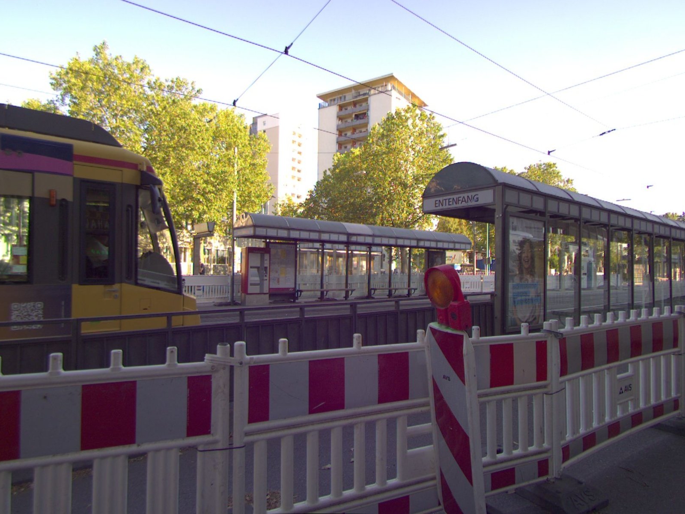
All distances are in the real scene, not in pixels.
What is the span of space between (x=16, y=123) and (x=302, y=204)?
5159cm

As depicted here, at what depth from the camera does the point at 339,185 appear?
198ft

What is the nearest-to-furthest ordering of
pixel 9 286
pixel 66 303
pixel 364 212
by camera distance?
1. pixel 9 286
2. pixel 66 303
3. pixel 364 212

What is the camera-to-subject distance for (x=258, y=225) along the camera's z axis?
13585mm

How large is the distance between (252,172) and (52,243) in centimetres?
3644

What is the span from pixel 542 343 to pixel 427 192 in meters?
3.25

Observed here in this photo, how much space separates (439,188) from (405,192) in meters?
41.0

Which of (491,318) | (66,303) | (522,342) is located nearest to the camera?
(66,303)

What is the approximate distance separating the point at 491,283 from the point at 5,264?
6625 mm

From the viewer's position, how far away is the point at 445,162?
7.59 m

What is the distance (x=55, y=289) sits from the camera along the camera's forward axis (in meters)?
4.93

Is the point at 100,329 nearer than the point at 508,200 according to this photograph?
Yes

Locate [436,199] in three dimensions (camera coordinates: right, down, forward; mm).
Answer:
(1697, -1004, 7730)

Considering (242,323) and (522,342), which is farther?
(242,323)

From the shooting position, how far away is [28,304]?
186 inches

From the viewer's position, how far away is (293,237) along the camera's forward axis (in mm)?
16189

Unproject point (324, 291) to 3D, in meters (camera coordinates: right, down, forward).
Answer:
(-0.76, 1.37, 17.43)

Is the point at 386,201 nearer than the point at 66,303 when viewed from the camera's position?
No

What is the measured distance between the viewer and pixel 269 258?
51.1 ft

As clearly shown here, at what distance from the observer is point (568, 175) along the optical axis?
69.4 metres

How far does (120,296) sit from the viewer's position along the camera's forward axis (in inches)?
215

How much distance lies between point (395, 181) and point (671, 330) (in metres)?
39.9

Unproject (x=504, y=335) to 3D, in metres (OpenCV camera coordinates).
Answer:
(2.61, 1.22, 6.92)
